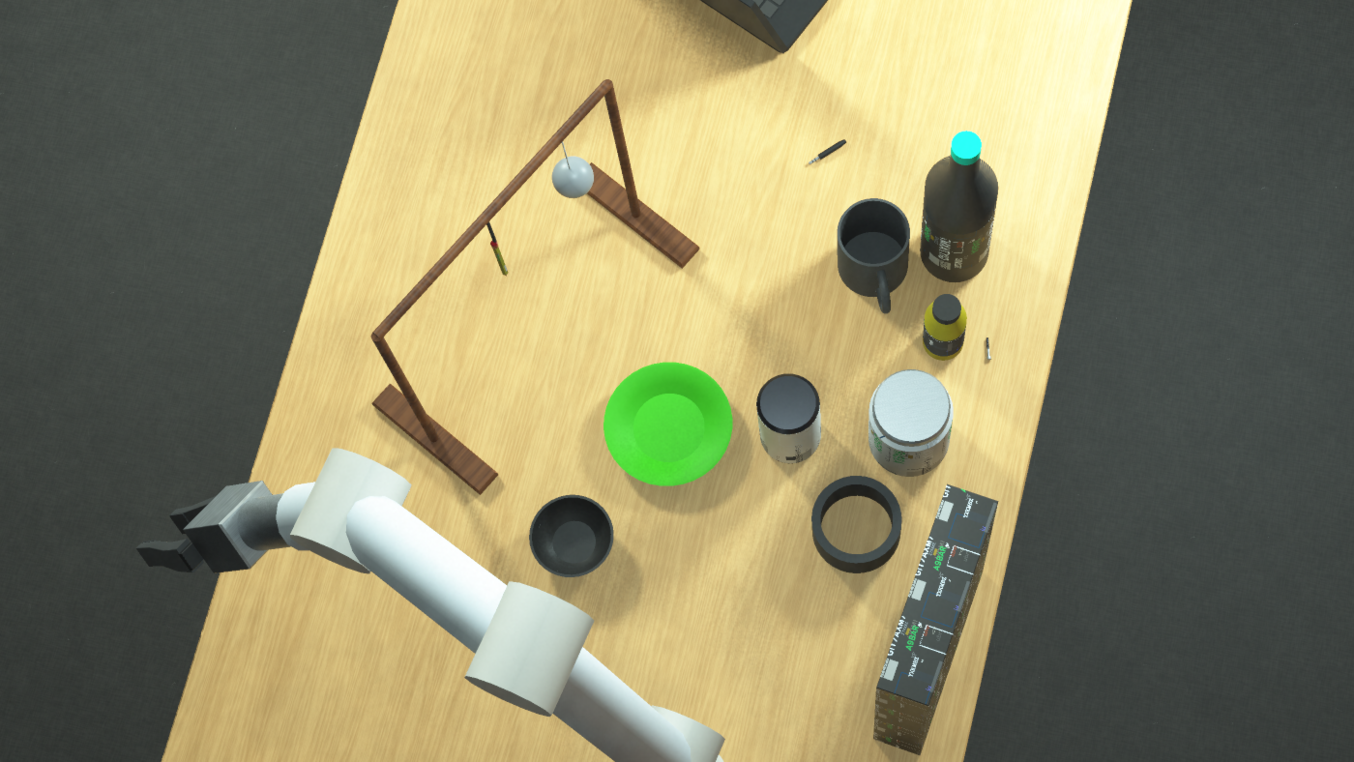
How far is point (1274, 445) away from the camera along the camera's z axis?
3351 millimetres

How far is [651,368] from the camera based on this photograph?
9.024ft

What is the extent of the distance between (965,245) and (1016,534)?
769 millimetres

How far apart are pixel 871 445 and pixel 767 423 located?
0.453 feet

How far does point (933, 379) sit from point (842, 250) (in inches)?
7.12

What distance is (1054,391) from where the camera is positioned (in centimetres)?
339.3

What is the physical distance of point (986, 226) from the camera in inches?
104.06

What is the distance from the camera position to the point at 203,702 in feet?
8.831

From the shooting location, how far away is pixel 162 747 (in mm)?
3327

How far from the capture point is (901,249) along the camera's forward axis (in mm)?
2789

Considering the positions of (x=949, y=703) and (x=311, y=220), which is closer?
(x=949, y=703)

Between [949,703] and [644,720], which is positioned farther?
[949,703]

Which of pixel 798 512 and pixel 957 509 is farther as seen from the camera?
pixel 798 512

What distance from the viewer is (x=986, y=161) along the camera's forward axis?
2818 mm

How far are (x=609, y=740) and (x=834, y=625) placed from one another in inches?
18.61

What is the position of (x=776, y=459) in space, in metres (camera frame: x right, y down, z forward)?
(0.107, 0.085, 2.724)

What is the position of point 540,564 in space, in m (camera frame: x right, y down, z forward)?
(-0.145, 0.195, 2.680)
